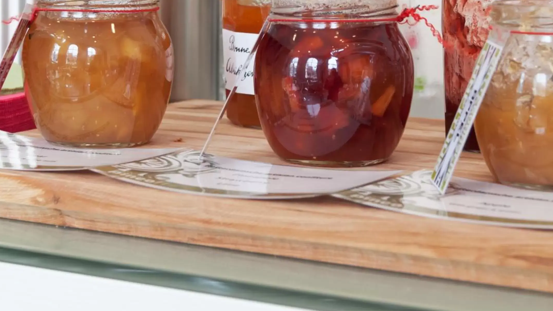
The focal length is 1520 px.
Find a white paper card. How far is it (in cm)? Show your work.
Pixel: (237, 176)
Endpoints: (93, 169), (400, 172)
Apparent size = sqrt((400 - 93)**2 + (172 - 169)**2) = 307 px
Actual size ~ 20.4 cm
Distance = focal length * actual size / apparent size = 1520 * 20.4 / 307 = 101.0 cm
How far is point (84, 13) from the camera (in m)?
1.107
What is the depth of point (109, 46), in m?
1.096
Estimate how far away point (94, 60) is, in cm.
108.9
